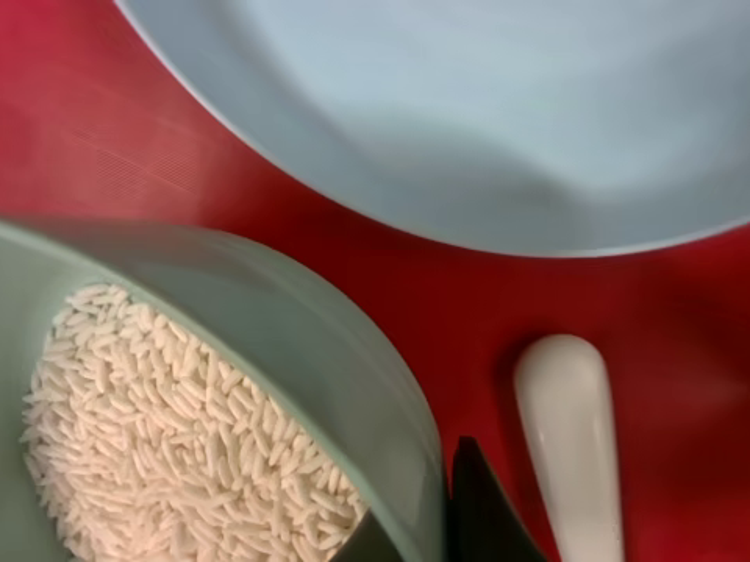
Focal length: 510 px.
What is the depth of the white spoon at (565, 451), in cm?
12.3
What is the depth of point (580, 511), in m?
0.127
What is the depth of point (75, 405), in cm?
11.3
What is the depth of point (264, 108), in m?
0.099
